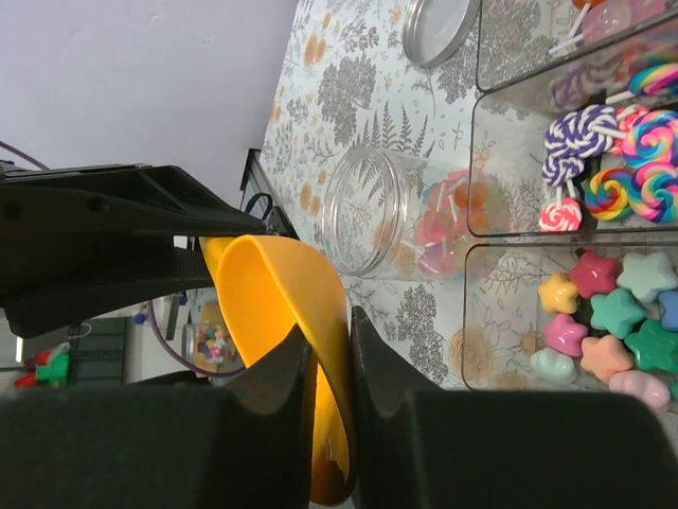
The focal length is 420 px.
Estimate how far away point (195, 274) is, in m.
0.23
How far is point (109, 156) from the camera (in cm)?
76.6
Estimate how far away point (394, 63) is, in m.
0.41
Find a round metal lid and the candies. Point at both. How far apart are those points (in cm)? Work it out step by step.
Round metal lid: pixel (440, 27), depth ≈ 35.3 cm
Candies: pixel (609, 313), depth ≈ 20.0 cm
Difference across the image ≈ 22.9 cm
Depth difference = 35.3 - 20.0 = 15.3 cm
Total distance = √(difference across the image² + depth difference²) = √(22.9² + 15.3²) = 27.5 cm
